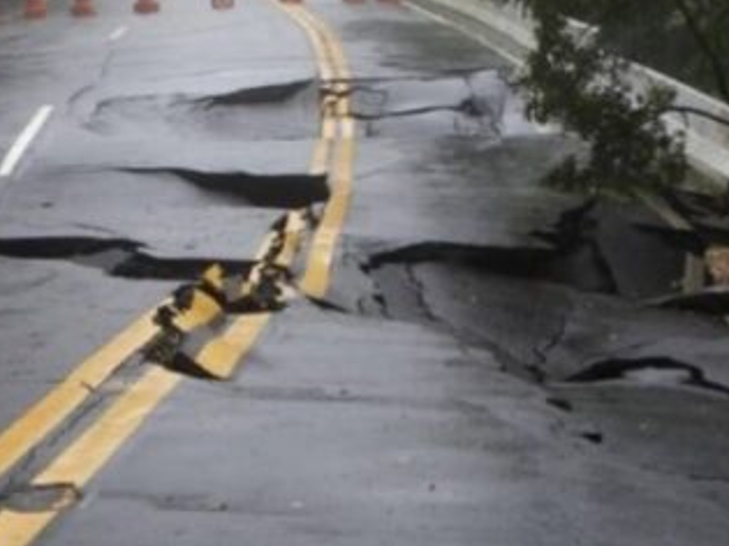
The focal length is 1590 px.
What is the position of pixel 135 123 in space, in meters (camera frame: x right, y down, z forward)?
(-2.20, -1.44, 15.20)

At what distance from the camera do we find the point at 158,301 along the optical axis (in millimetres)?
8285

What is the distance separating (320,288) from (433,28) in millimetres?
16556

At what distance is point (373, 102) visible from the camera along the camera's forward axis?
16.6 meters

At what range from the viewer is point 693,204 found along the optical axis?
11795mm

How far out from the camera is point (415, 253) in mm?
9937

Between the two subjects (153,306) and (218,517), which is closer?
(218,517)

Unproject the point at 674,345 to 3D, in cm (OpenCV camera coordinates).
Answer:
(158, 37, 823)

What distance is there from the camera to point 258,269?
9.13m

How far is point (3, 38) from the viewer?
25.2 meters

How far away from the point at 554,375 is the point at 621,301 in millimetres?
1676

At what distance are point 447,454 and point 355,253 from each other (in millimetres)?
4087

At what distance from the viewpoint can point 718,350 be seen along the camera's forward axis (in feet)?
26.7

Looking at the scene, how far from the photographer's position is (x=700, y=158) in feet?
43.4

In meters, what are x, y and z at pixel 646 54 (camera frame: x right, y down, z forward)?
(4.32, -3.36, 24.75)

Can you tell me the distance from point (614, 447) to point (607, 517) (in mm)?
1083

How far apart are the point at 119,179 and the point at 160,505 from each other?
7.36 m

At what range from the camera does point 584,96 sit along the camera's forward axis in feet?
40.2

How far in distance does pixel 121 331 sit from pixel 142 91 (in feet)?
33.3
